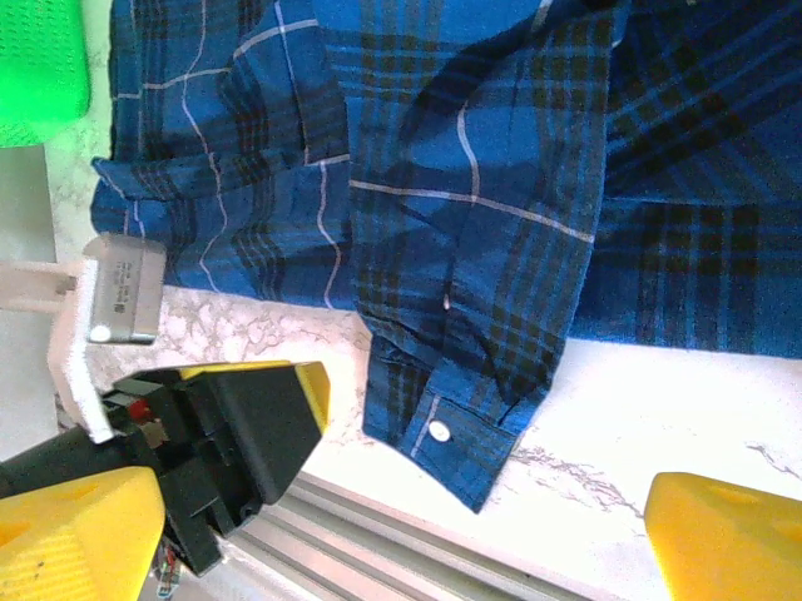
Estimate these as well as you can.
1. What's the distance from the claw tips to the plaid shirt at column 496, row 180 (cm)?
15.7 cm
2. Would the white button at column 439, row 431 remain out ahead of the end effector after it moves 6.8 cm forward? True or false?
true
3. What is the lateral distance, with direction, from the gripper tips to the white button at column 439, row 431 (cm)?
right by 1.8 cm
